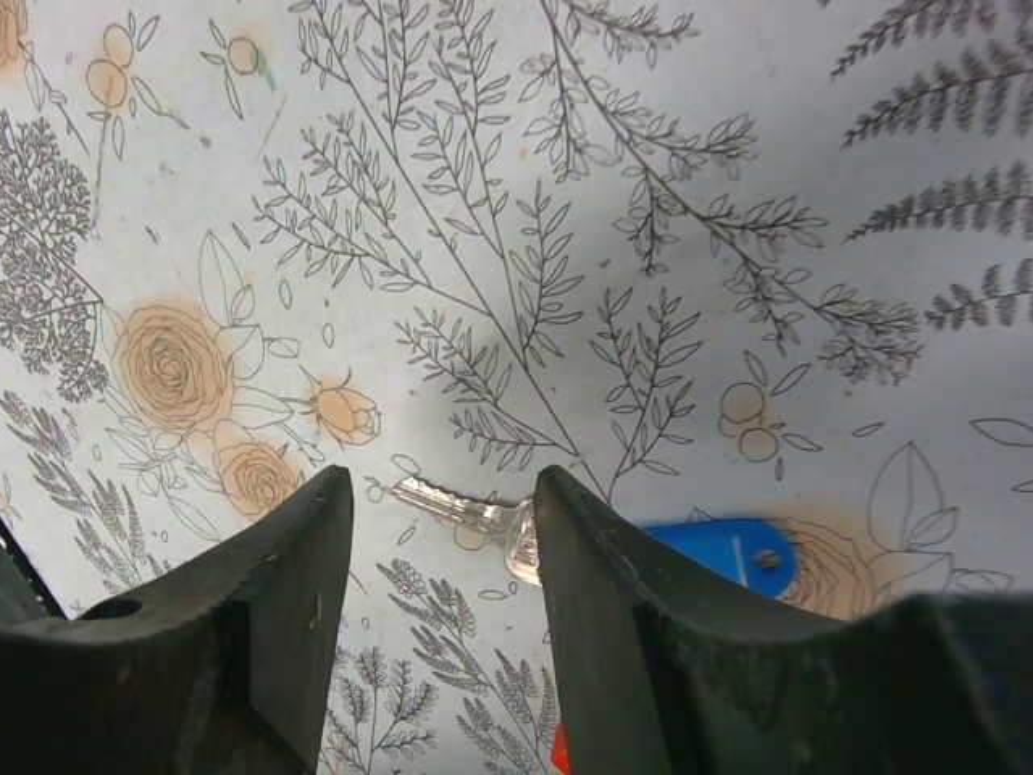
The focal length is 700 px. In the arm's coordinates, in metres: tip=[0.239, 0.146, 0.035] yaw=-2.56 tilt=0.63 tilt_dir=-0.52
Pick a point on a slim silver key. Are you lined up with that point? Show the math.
Slim silver key: at (462, 507)
Spot straight below the gripper: (481, 431)
Offset right in the picture ≈ -0.005 m
Offset up in the picture ≈ -0.023 m
Picture right, in the arm's axes = (cos(yaw), sin(yaw)) = (cos(-2.56), sin(-2.56)) = (-0.836, -0.549)
Picture up, in the arm's axes = (-sin(yaw), cos(yaw)) = (0.549, -0.836)
Move = offset right * picture right + offset up * picture up = -0.005 * (-0.836, -0.549) + (-0.023) * (0.549, -0.836) = (-0.008, 0.022) m
Target = tip + move = (0.239, 0.146) + (-0.008, 0.022) = (0.231, 0.168) m
Length of the move = sqrt((-0.008)^2 + 0.022^2) = 0.023 m
Lined up (within 0.02 m)? 0.023 >= 0.02, so no
